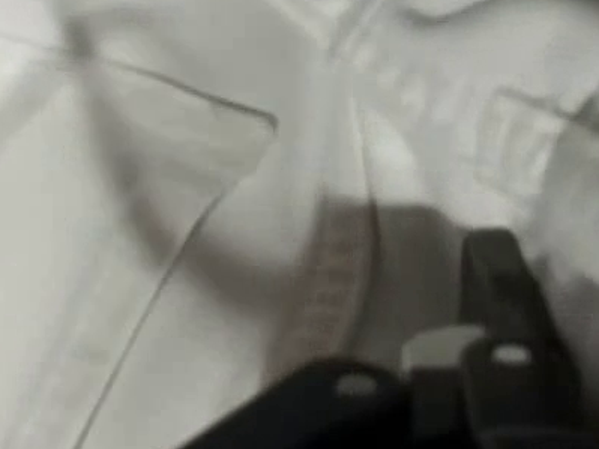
<question>If you measured straight from the point at (84, 11) to the point at (421, 374) with a ruler, what would you get? No need to be exact.</question>
<answer>141 mm</answer>
<question>If you measured straight from the point at (488, 425) to the point at (264, 156) with a ruler, what would you get? No need to be exact.</question>
<answer>126 mm</answer>
<question>If you measured straight from the point at (134, 48) to the point at (352, 406) with a ruler, what would you get? No need to be exact.</question>
<answer>141 mm</answer>
<question>How far is the point at (134, 48) from me, looking through this camera? No need to be exact.</question>
<answer>239 mm</answer>
<question>If I'm looking through this camera, how far away is the point at (84, 11)? No need to be exact.</question>
<answer>242 mm</answer>
<question>Quick one: depth of the point at (200, 180)? No need to be exact.</question>
<answer>231 mm</answer>
<question>Depth check: which is nearer the camera, the point at (421, 374) or the point at (264, 156)?</question>
<answer>the point at (421, 374)</answer>
<question>camera to the point at (488, 425) distance pls
No need to be exact.</question>
<answer>111 mm</answer>
